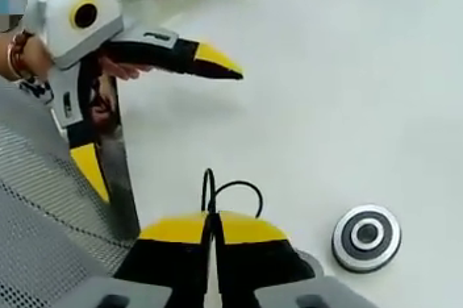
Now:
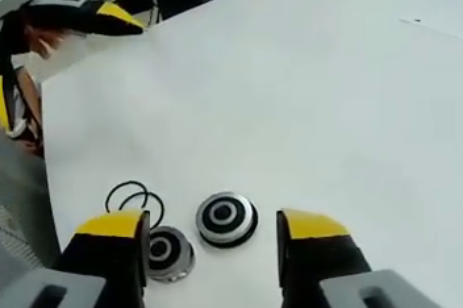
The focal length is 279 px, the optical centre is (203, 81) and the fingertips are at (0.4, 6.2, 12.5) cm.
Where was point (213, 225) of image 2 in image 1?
[354, 249]
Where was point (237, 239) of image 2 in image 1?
[378, 265]
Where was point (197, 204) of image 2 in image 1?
[335, 220]
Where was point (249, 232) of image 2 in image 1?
[391, 256]
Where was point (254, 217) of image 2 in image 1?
[399, 238]
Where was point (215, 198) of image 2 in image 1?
[357, 212]
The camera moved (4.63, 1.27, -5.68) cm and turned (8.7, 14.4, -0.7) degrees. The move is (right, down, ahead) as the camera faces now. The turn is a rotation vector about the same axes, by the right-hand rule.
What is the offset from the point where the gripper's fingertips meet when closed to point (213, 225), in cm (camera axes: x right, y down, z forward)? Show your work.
Match in image 1: (354, 249)
Lens distortion: too large to triangulate
Estimated depth ~ 17.6 cm
Right of the camera ~ 0.7 cm
Down from the camera ~ 10.1 cm
Offset = (right, down, depth) - fingertips = (0.7, 10.1, 17.6) - (0.4, 6.2, 12.5) = (0.3, 3.9, 5.1) cm
Between the fingers? no
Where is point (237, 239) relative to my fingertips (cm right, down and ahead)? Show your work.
Match in image 1: (378, 265)
Lens distortion: too large to triangulate
Estimated depth ~ 16.8 cm
Right of the camera ~ 2.3 cm
Down from the camera ~ 10.8 cm
Offset = (right, down, depth) - fingertips = (2.3, 10.8, 16.8) - (0.4, 6.2, 12.5) = (1.9, 4.6, 4.3) cm
Between the fingers? no
